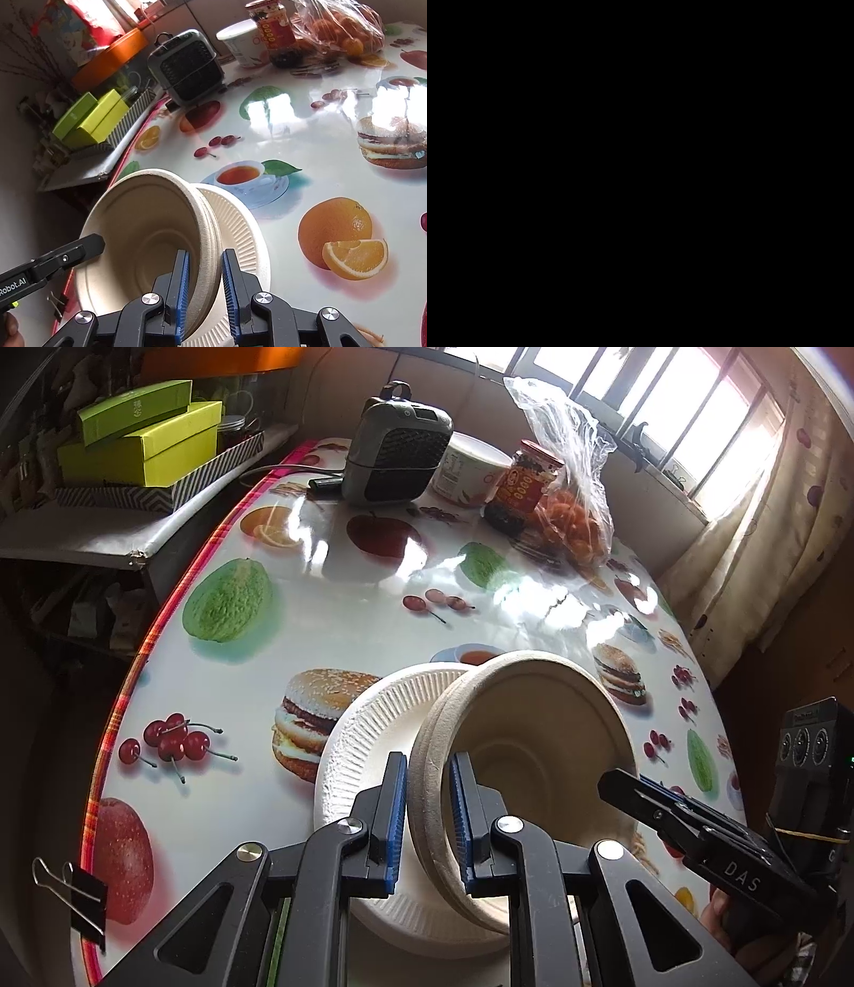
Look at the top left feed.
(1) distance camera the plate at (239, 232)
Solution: roughly 17.1 centimetres
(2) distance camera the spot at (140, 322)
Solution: roughly 5.8 centimetres
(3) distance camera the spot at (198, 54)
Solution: roughly 35.4 centimetres
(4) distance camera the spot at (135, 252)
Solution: roughly 17.6 centimetres
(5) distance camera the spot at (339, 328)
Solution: roughly 5.3 centimetres
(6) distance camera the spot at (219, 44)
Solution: roughly 60.6 centimetres
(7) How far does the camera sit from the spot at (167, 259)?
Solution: roughly 16.7 centimetres
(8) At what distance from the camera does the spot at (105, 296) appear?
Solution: roughly 14.1 centimetres
